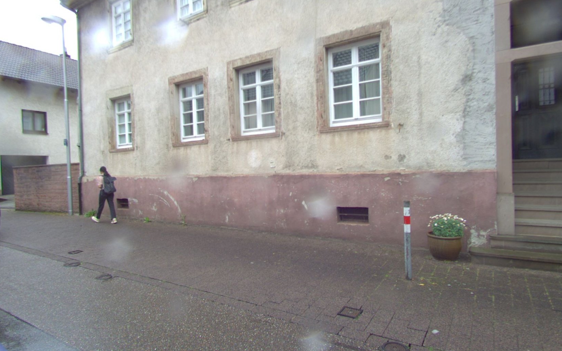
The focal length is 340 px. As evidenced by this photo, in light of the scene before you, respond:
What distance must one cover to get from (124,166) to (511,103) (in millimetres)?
9134

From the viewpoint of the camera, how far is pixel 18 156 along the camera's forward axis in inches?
714

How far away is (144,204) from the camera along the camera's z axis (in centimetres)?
910

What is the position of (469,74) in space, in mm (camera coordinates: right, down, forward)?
(2757, -1440, 5180)

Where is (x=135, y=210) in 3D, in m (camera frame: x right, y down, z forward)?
(-4.12, 0.96, 9.40)

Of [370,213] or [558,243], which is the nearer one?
[558,243]

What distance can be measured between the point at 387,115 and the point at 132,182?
23.0ft

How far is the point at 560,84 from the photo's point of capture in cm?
618

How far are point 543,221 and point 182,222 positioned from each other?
22.7 feet

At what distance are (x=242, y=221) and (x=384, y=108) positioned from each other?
3.66 metres

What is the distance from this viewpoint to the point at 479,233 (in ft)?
16.8

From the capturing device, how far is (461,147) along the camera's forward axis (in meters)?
5.26

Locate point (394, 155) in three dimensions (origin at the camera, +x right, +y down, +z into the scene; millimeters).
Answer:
(1862, -314, 5745)

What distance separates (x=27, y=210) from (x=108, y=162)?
5350 millimetres

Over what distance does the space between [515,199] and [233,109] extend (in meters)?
5.27

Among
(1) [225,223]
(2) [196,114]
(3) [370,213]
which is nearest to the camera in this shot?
(3) [370,213]

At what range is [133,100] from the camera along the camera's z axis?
9345 mm

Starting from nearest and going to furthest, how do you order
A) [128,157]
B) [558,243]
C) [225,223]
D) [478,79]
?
[558,243] < [478,79] < [225,223] < [128,157]

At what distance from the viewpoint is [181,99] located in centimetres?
854

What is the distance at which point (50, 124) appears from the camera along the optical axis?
19.6 meters

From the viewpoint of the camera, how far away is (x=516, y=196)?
16.3 ft

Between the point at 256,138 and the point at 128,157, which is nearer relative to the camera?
the point at 256,138

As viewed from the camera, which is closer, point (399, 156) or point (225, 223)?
point (399, 156)
